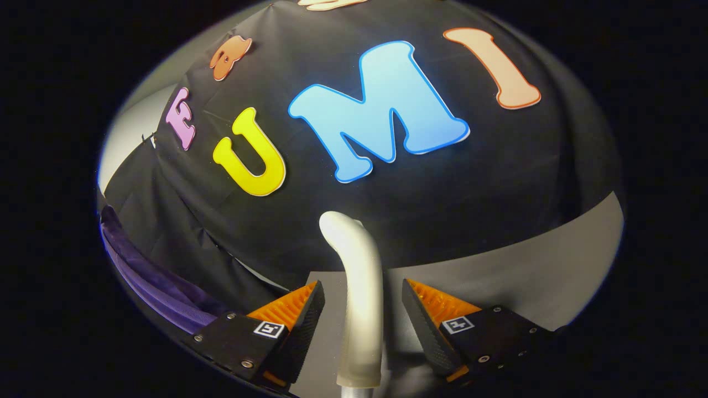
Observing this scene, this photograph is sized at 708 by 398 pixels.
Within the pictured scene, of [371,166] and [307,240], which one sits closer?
[371,166]

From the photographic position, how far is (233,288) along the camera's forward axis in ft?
2.33

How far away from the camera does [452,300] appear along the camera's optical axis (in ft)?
0.30

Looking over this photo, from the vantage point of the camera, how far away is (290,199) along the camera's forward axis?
0.56 meters

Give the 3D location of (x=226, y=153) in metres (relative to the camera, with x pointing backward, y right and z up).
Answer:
(-0.489, -0.472, 0.212)

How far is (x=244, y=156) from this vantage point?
0.49m

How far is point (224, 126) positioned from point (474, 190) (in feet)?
2.60

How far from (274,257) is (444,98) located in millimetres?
972

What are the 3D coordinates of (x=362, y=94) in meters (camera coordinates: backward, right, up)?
(-0.319, 0.005, 0.275)

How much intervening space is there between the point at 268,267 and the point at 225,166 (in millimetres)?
647

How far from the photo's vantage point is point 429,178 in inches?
16.51

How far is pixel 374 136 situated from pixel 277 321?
40.9 centimetres

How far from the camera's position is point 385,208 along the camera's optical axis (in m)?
0.51

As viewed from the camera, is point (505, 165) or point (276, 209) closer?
point (505, 165)

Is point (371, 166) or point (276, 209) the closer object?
point (371, 166)

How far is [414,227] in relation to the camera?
0.53 metres

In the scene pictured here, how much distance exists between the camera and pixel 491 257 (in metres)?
0.15

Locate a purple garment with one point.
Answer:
[161,287]
